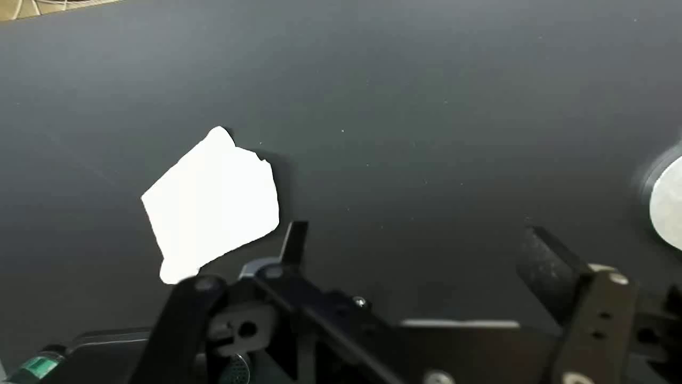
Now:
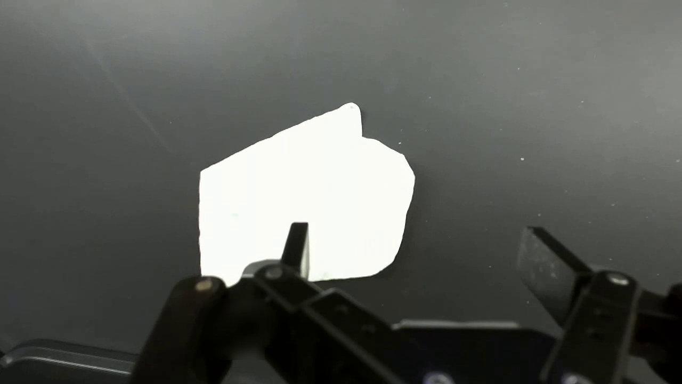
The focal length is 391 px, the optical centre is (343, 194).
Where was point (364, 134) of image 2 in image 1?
[236, 144]
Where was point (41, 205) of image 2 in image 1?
[55, 247]
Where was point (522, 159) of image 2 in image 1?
[342, 129]
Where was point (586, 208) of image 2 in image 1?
[397, 150]
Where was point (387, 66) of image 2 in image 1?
[232, 94]
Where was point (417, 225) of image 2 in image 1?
[291, 193]
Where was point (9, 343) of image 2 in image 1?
[68, 341]
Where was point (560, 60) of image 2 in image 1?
[342, 56]
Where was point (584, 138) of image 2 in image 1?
[377, 103]
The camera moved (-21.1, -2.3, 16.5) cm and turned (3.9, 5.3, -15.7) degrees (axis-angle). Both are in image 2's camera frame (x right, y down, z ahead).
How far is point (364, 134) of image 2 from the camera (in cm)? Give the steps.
In image 1: (236, 144)
Lens distortion: small
Corrected for the turn = (236, 144) rotated by (-3.9, -5.3, 15.7) degrees = (212, 137)
Disparity in x = 212 - 364 = -152 px
Pixels from centre = 212 - 343 = -131 px
Depth = (focal length · move right - pixels from centre · move ahead) / disparity = (391 · (-21.1) - (-131) · 16.5) / (-152) = (-8250.1 - (-2161.5)) / (-152) = -6088.6 / (-152) = 40.1 cm
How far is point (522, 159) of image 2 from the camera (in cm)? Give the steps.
In image 1: (342, 129)
Lens distortion: small
Corrected for the turn = (342, 129) rotated by (-3.9, -5.3, 15.7) degrees = (320, 153)
Disparity in x = 320 - 522 = -202 px
Pixels from centre = 320 - 343 = -23 px
Depth = (focal length · move right - pixels from centre · move ahead) / disparity = (391 · (-21.1) - (-23) · 16.5) / (-202) = (-8250.1 - (-379.5)) / (-202) = -7870.6 / (-202) = 39.0 cm
